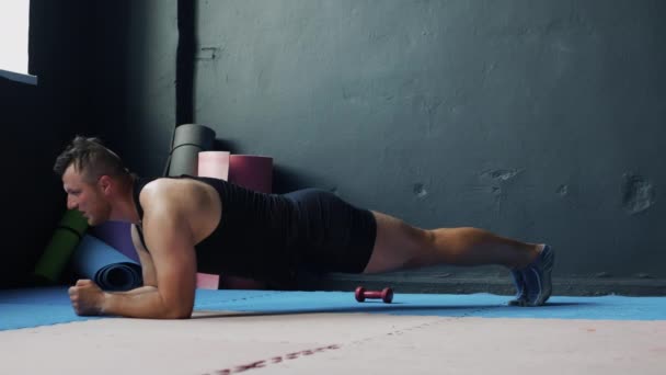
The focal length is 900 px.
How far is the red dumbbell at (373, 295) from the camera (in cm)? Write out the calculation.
Opposite edges: (354, 294), (393, 295)
Actual span ≈ 19.3 cm
Apparent span = sqrt((393 - 354)^2 + (295 - 294)^2) = 39 px
Distance = focal length * actual span / apparent span = 900 * 19.3 / 39 = 445.4 cm
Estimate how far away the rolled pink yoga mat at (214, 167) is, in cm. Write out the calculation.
Opposite edges: (197, 165), (229, 165)
Actual span ≈ 20.1 cm
Apparent span = 229 - 197 = 32 px
Distance = focal length * actual span / apparent span = 900 * 20.1 / 32 = 565.3 cm
